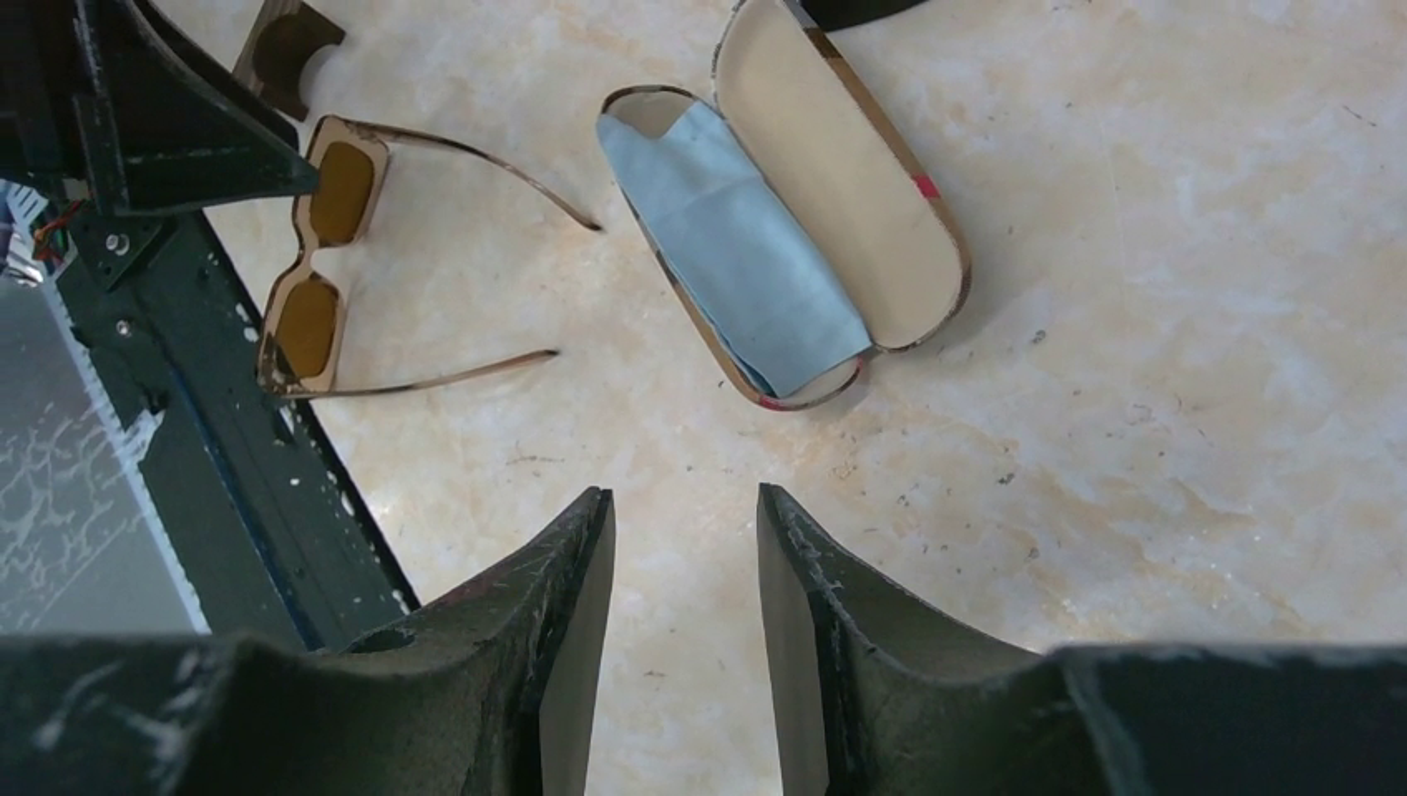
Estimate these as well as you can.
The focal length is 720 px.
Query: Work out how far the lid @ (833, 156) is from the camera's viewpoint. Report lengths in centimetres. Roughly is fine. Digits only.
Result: 30
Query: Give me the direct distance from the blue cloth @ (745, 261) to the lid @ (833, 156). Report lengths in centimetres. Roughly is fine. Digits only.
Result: 6
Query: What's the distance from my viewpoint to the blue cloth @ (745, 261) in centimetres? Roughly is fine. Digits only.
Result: 29
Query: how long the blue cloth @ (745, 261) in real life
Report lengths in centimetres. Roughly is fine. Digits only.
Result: 12
